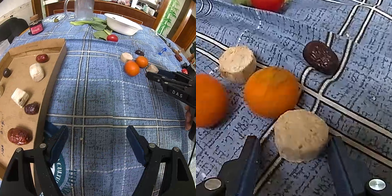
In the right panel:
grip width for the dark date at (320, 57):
1.9 cm
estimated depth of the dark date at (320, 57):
15.3 cm
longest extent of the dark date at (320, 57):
2.9 cm
